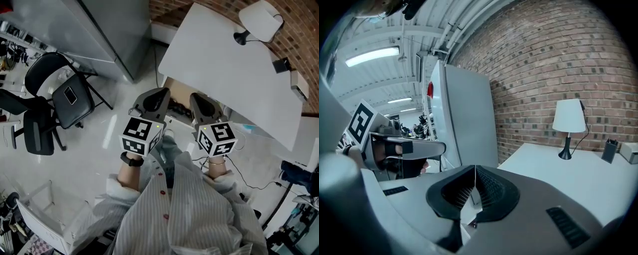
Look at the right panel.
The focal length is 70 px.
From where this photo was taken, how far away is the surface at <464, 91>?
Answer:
56.9 centimetres
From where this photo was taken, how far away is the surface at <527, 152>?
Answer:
50.7 centimetres
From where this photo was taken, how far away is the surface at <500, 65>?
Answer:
66.3 centimetres
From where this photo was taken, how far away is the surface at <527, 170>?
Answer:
34.4 centimetres
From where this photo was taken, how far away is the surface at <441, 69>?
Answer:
42.8 centimetres
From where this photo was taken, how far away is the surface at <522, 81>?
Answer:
56.0 centimetres
